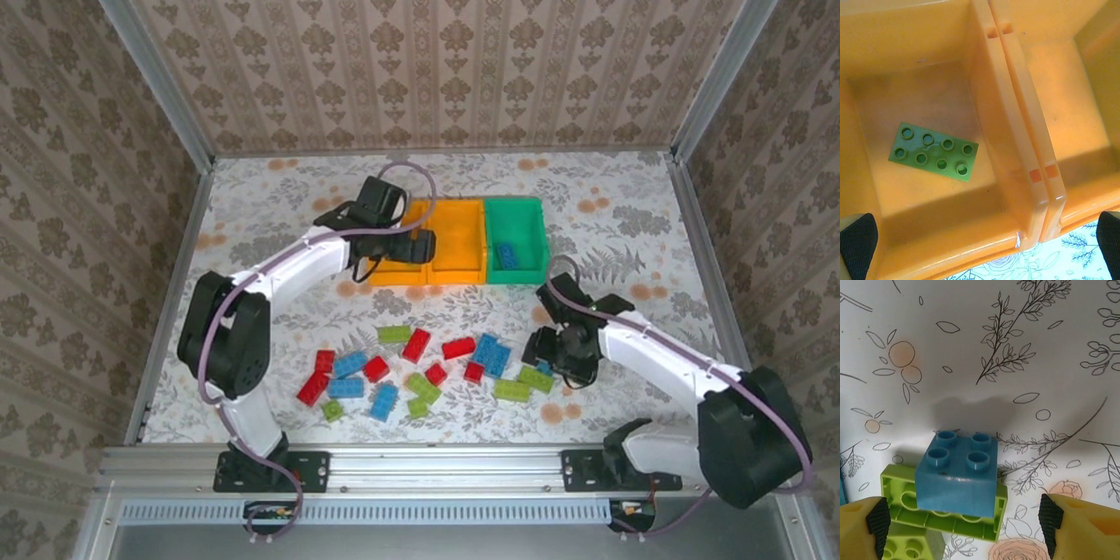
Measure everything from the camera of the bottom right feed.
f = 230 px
How far must the end effector move forward until its tips are level with the upturned lime brick at pixel (948, 518) in cm? Return JSON.
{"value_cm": 2.3}
how do i move the hand so it points straight at the small blue brick at pixel (958, 477), left/right and up/down
Answer in cm. Return JSON. Count right and up as positive.
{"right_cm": -0.2, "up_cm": 1.5}
how much up/down does the arm need to go, in the gripper's frame, to face the upturned lime brick at pixel (948, 518) straight on
Answer in cm. Return JSON. Count up as positive.
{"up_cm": -3.4}
how much left or right till im lined up with the upturned lime brick at pixel (948, 518)
Answer in cm. Return JSON. Use signs: + is right.
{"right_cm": -0.8}
Tell me the distance from the viewpoint to the small blue brick at pixel (958, 477). Answer in cm. Return JSON.
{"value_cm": 8.7}
